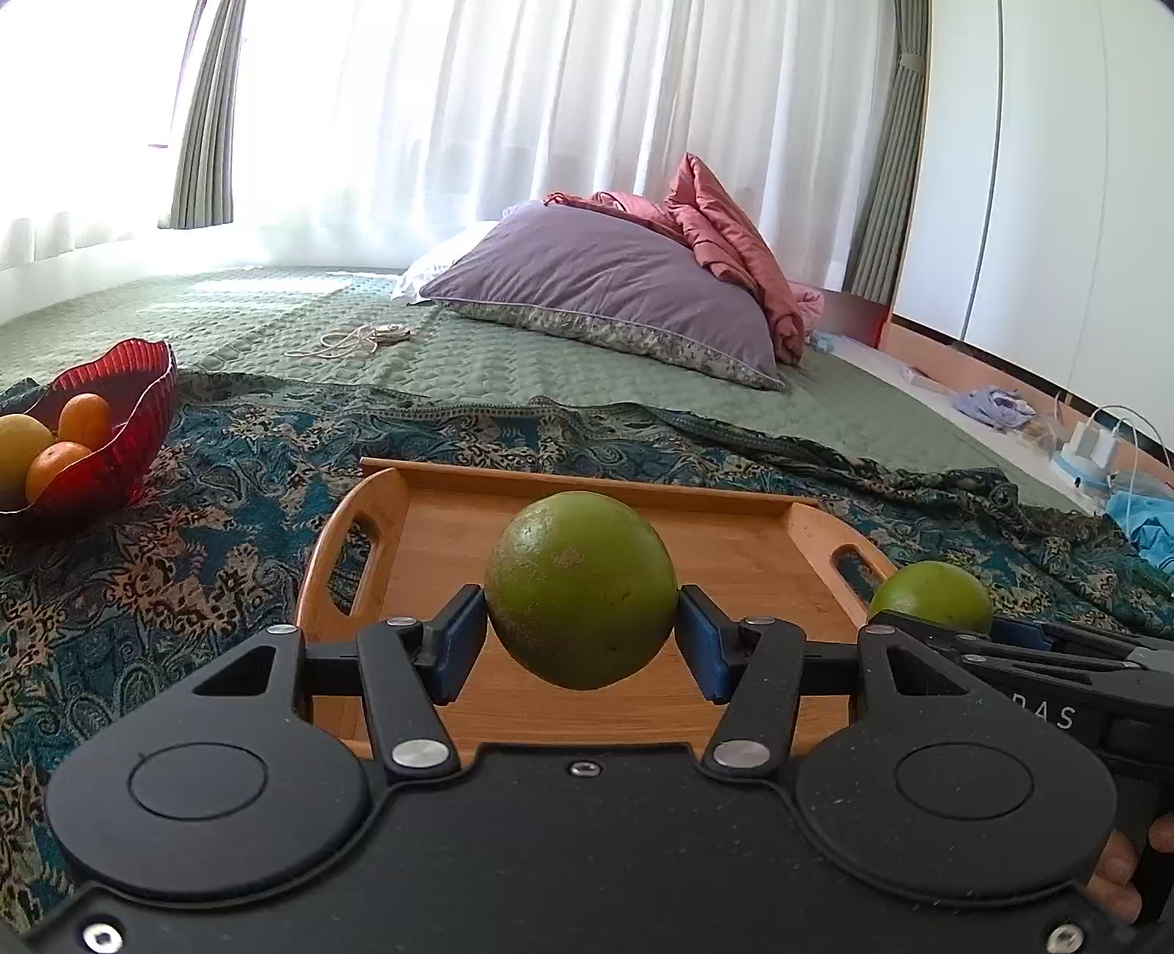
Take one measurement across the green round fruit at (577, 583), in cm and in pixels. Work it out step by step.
True size ≈ 5.1 cm
Edges: (547, 498), (613, 681)
Apparent size = √((613 − 547)² + (681 − 498)²) = 195 px
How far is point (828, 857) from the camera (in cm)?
4.1
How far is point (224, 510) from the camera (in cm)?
32.2
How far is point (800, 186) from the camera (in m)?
1.52
